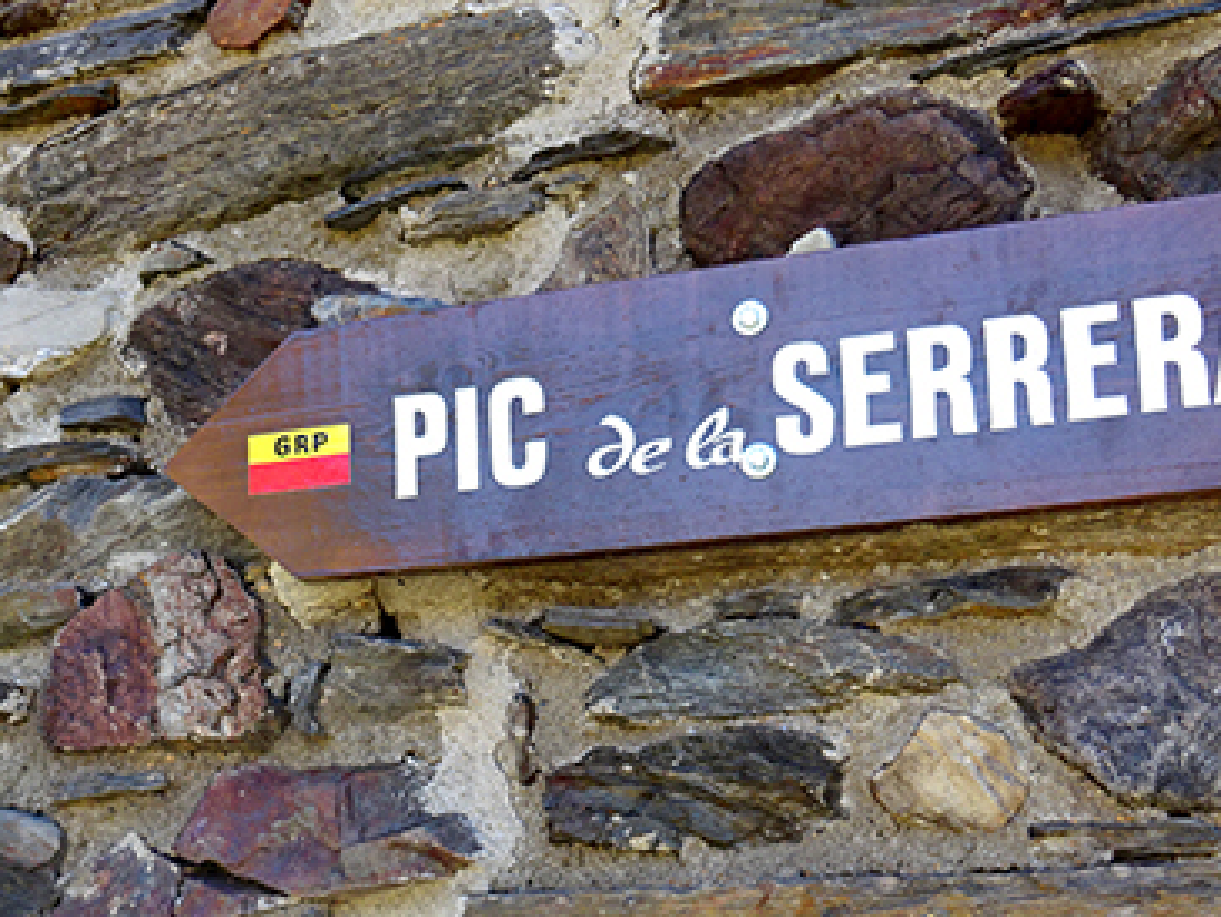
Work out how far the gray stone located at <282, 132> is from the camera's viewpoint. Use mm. Somewhere near 1147 mm.
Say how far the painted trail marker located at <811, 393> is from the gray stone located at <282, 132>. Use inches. I get 14.7 in.
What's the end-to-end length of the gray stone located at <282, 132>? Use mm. Approximately 325 mm.
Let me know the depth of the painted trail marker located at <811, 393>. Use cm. The painted trail marker located at <811, 393> sits about 96.6 cm away.
